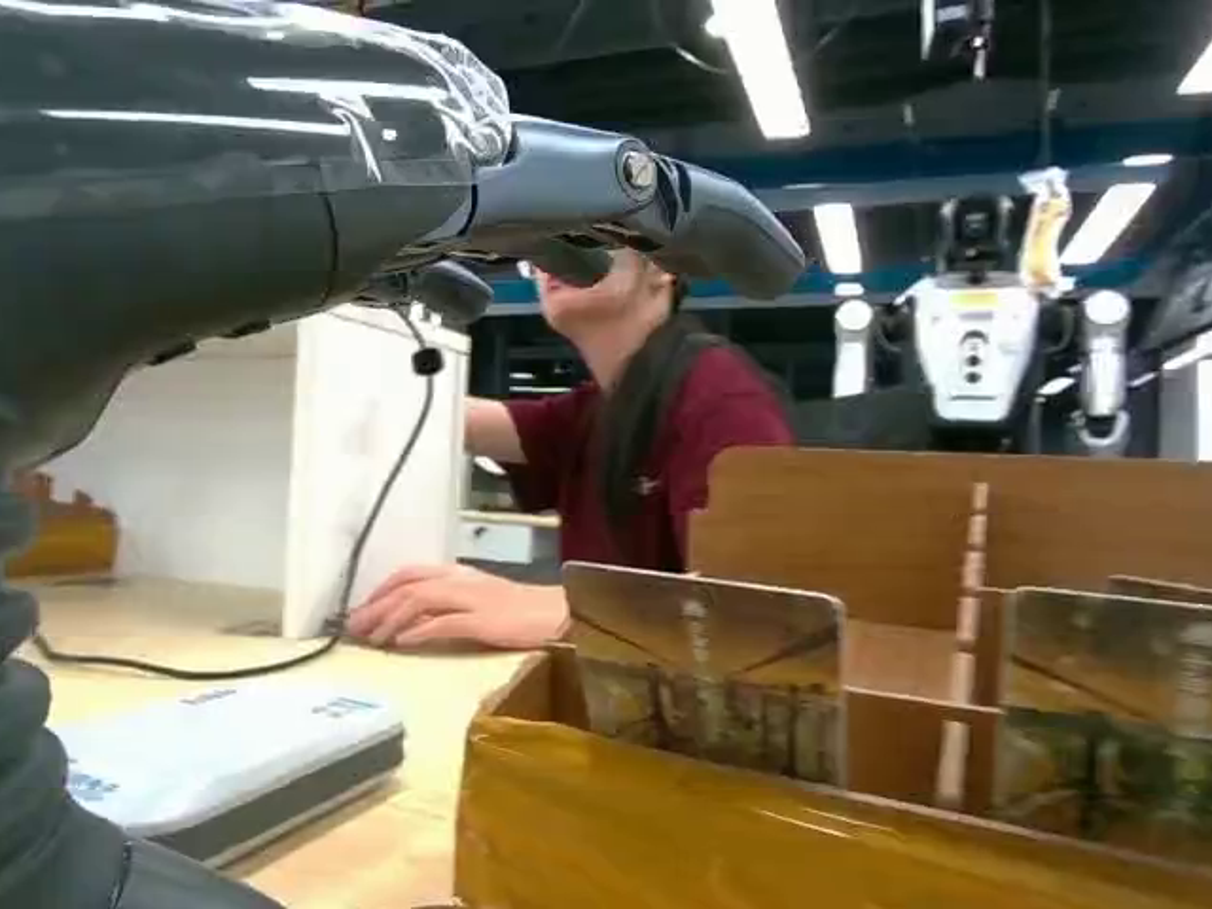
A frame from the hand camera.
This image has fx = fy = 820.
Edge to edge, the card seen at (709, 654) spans 2.1 inches.
